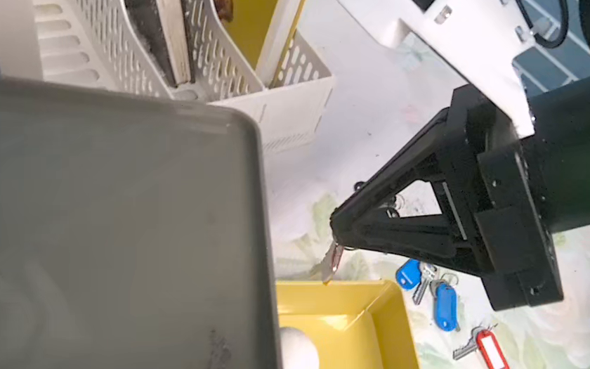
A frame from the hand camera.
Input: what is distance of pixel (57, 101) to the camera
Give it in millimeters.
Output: 207 millimeters.
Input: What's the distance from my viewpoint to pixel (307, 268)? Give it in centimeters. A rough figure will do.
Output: 44 centimeters.
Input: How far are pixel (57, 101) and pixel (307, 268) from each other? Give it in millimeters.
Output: 278 millimeters.
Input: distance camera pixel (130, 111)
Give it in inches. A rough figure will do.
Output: 8 inches.
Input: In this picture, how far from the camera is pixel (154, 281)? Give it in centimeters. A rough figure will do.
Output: 18 centimeters.
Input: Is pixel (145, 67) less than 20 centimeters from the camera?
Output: No.
